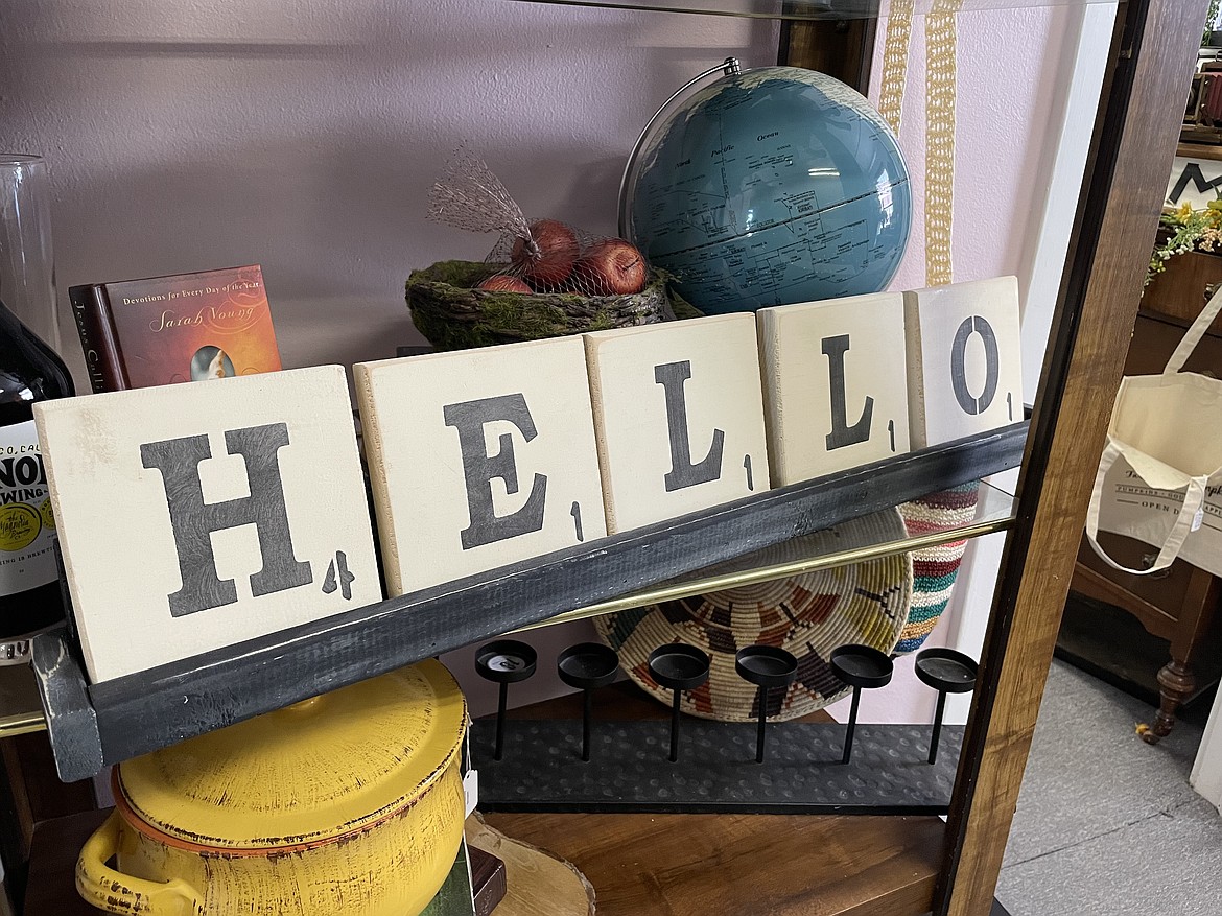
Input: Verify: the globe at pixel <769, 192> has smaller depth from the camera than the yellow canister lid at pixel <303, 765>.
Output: No
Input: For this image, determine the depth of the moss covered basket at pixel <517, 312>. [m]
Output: 0.975 m
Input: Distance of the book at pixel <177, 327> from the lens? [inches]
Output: 34.6 in
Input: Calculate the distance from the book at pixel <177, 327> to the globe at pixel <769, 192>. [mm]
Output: 444 mm
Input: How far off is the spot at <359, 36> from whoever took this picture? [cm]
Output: 114.9 cm
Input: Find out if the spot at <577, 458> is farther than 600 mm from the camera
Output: Yes
